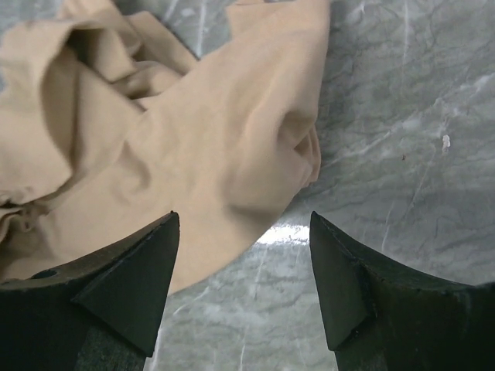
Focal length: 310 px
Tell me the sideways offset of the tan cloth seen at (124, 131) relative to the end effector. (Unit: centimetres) left: 8.5 cm
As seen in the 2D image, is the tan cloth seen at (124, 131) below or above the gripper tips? above
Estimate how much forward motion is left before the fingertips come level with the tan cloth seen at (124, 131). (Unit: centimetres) 8.2 cm
